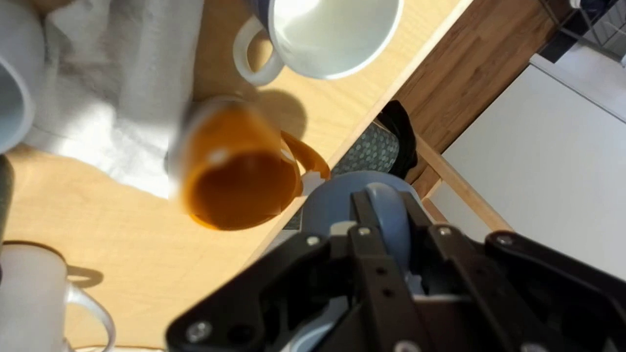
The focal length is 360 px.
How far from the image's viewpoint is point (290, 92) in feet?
1.100

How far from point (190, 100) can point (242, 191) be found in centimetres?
8.4

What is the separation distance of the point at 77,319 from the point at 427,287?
48.1cm

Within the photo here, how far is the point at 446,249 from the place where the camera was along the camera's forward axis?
0.115 metres

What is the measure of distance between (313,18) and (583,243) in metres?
1.742

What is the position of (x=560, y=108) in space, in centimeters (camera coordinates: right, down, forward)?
(116.1, -33.0, 170.5)

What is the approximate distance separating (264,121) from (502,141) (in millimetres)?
1853

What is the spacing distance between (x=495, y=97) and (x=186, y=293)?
1926 mm

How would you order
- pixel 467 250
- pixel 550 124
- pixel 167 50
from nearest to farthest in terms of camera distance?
1. pixel 467 250
2. pixel 167 50
3. pixel 550 124

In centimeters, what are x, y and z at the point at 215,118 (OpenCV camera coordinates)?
(-7.6, -4.5, 27.3)

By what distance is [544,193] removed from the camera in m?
1.657

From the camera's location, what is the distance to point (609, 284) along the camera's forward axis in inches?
3.87

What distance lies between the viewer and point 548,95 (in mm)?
1754

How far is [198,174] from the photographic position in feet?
0.803

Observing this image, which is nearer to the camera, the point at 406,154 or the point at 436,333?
the point at 436,333

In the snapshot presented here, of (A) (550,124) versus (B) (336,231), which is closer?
(B) (336,231)

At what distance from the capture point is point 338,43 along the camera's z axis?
0.241 meters

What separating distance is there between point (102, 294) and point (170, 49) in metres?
0.342

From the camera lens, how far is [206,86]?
296 millimetres

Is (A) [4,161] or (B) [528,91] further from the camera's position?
(B) [528,91]

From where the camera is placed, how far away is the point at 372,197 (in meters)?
0.156

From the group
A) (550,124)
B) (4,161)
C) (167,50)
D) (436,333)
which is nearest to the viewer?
(436,333)

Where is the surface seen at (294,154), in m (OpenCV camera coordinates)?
(-0.020, -0.021, 0.333)
